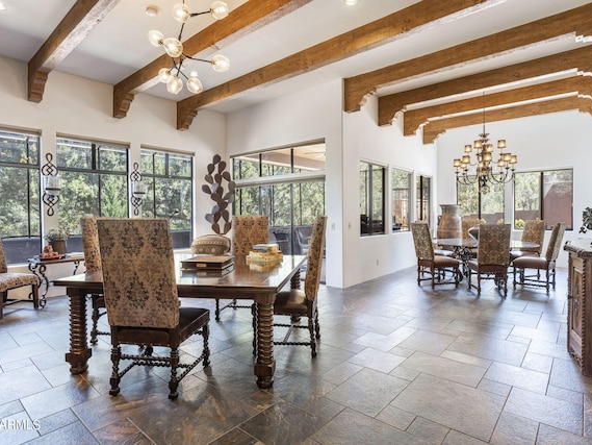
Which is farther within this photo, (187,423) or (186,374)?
(186,374)

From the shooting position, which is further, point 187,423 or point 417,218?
point 417,218

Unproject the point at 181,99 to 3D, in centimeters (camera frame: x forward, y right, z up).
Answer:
(661, -217, 234)

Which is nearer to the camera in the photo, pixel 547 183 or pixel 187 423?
pixel 187 423

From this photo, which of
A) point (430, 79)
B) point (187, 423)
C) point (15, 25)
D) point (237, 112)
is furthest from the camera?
point (237, 112)

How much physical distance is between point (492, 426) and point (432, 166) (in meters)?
7.84

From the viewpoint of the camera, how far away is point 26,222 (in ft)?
17.0

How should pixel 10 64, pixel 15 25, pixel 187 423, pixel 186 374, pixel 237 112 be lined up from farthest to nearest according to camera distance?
pixel 237 112, pixel 10 64, pixel 15 25, pixel 186 374, pixel 187 423

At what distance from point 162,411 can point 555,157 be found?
347 inches

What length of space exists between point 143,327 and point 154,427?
1.99 ft

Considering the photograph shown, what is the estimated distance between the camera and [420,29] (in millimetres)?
3573

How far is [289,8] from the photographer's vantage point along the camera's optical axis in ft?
10.3

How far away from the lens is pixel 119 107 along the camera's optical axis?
5758mm

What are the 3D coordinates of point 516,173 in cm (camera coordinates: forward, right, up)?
(816, 522, 116)

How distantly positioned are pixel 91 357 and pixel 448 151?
8.90 metres

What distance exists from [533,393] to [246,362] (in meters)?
2.11

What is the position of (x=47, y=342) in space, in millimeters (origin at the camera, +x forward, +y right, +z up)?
(3401, -2422, -1166)

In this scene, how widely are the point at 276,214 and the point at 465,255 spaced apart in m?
3.60

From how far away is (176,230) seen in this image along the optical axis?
685 centimetres

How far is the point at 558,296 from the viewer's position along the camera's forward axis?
16.6 ft

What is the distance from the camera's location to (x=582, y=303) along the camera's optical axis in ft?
8.78

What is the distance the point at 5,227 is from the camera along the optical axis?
5030 mm

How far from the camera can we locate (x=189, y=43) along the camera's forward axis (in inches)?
163
